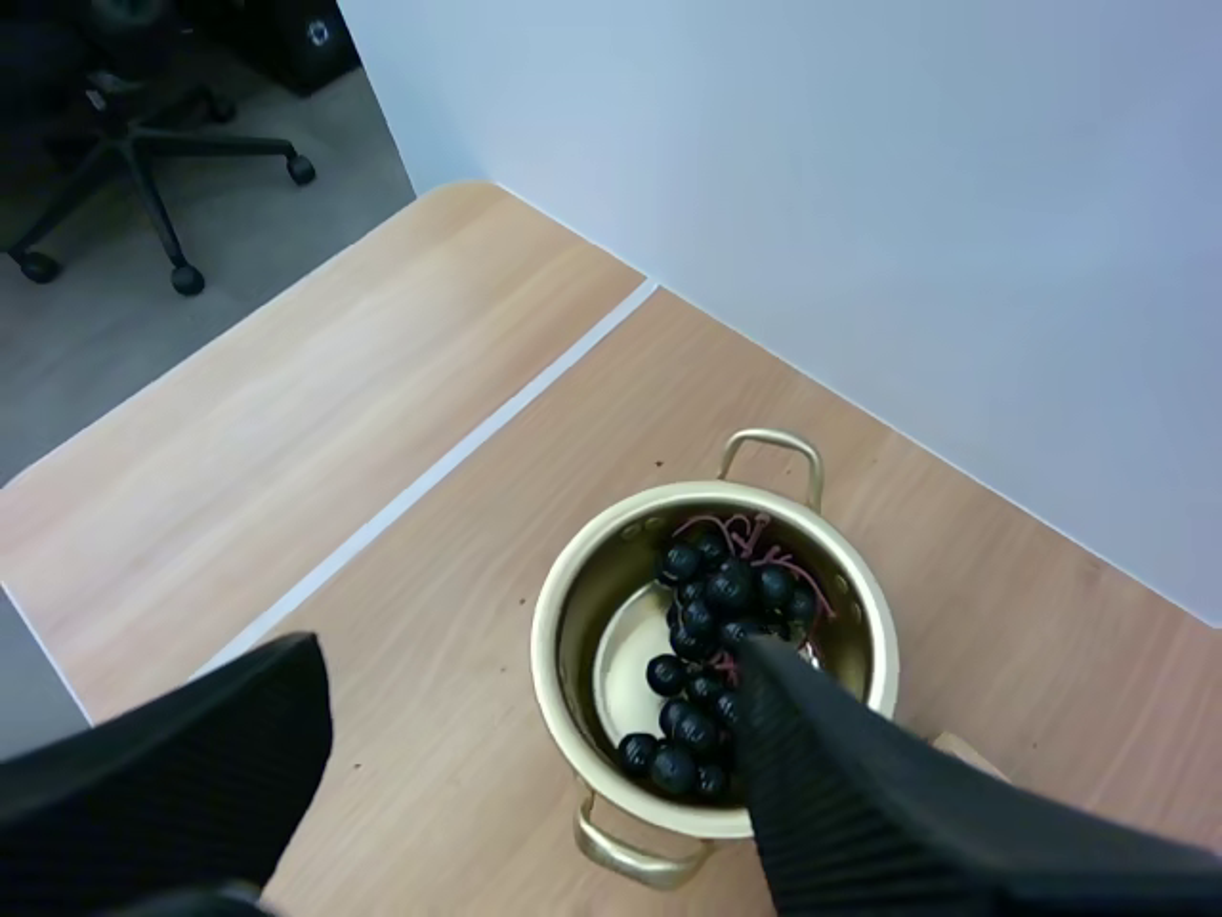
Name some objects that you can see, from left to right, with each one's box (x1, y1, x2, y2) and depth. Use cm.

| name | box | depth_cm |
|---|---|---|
| black office chair | [0, 0, 315, 296] | 137.7 |
| gold metal pot | [531, 430, 899, 890] | 40.0 |
| black grape bunch | [619, 514, 834, 802] | 34.9 |
| small wooden block | [932, 732, 1008, 783] | 34.8 |

